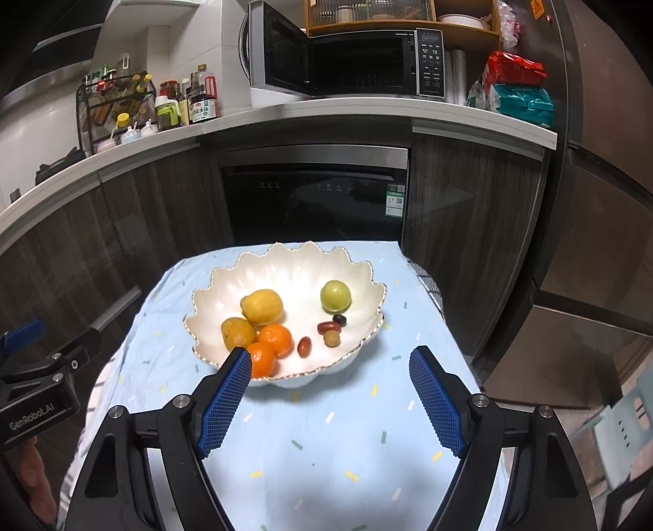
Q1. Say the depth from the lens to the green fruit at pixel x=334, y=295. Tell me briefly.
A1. Around 37.3 cm.

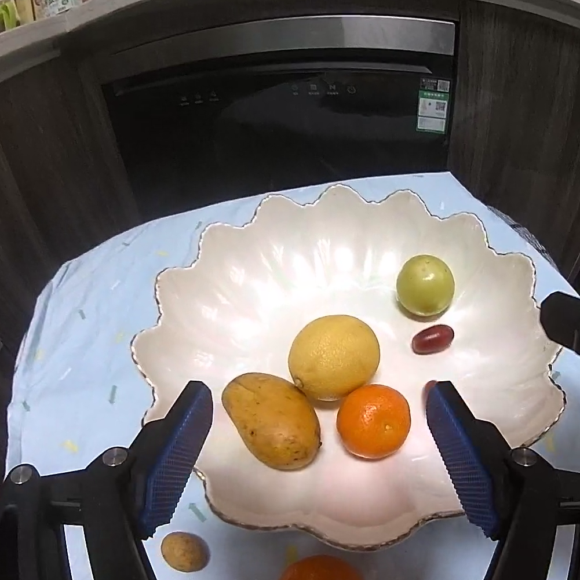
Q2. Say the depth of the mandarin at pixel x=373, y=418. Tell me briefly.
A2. Around 19.3 cm.

